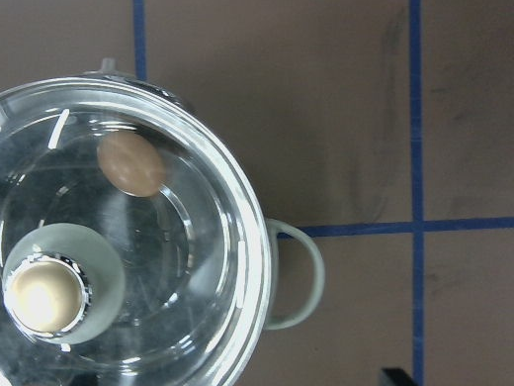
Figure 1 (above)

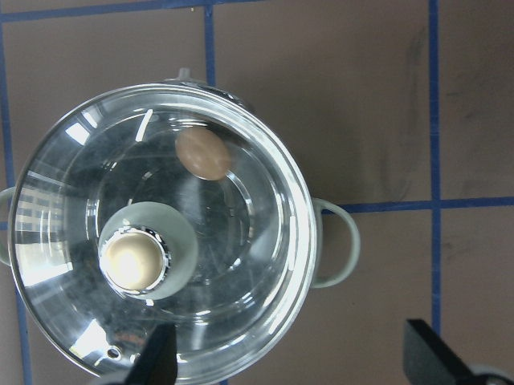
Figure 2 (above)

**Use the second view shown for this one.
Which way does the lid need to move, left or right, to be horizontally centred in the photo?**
Right

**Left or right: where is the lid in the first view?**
Left

